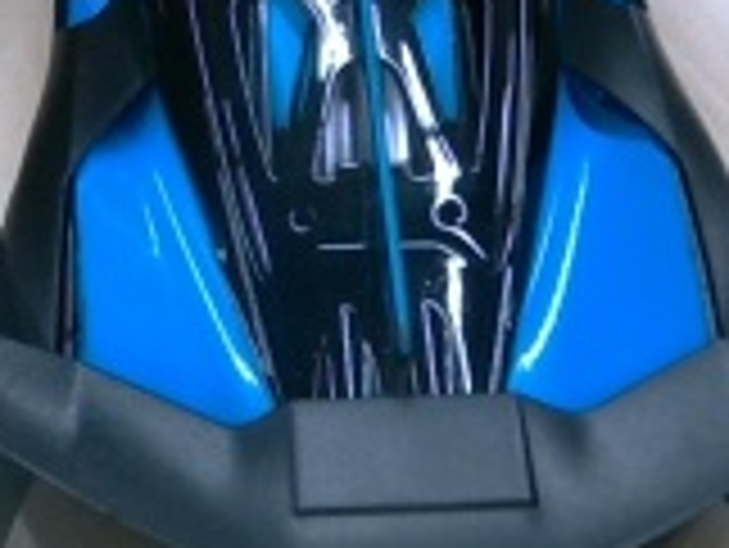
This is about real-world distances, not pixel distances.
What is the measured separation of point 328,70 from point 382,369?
0.093 ft

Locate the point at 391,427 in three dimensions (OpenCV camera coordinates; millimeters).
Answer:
(2, 11, 74)

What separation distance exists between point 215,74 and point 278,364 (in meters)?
0.029

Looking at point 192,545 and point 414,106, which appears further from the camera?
point 414,106

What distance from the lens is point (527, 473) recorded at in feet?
0.238

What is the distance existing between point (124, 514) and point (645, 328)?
0.145ft

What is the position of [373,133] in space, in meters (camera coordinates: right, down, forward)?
(0.001, -0.013, 0.087)

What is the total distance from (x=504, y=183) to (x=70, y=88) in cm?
3.9

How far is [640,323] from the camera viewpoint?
0.082 metres

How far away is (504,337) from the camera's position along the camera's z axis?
0.270 ft

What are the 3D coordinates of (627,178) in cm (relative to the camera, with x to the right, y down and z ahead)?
(2.3, -0.9, 8.9)

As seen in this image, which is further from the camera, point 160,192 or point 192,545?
point 160,192

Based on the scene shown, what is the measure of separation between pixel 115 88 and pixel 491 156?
34 mm

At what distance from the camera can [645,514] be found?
71 mm

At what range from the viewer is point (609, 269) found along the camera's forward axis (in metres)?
0.085

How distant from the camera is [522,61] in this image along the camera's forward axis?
9.3 cm

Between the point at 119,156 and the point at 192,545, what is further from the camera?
the point at 119,156

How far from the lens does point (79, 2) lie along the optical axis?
0.100 meters

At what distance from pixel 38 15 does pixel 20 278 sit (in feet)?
0.231

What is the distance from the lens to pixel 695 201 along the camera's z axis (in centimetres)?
8.2

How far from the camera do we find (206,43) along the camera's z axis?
9.2 cm
